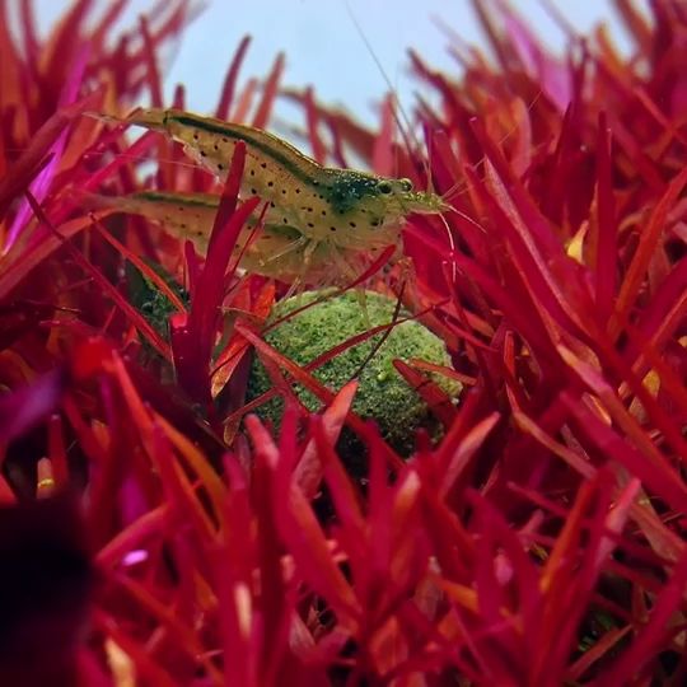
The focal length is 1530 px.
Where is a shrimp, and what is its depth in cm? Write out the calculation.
Pixel: (298, 182)
Edge pixels: (107, 118), (438, 213)
Apparent size = √((438 - 107)² + (213 - 118)²) = 344 px
Real size ≈ 4.1 cm
Depth = focal length · real size / apparent size = 1530 · 4.1 / 344 = 18.2 cm
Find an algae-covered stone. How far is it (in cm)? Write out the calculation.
Pixel: (345, 365)
Edge pixels: (271, 317), (454, 396)
Apparent size = √((454 - 271)² + (396 - 317)²) = 199 px
Real size ≈ 2.3 cm
Depth = focal length · real size / apparent size = 1530 · 2.3 / 199 = 17.7 cm
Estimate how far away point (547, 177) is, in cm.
20.2
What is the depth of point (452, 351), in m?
0.178
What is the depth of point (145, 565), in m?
0.141
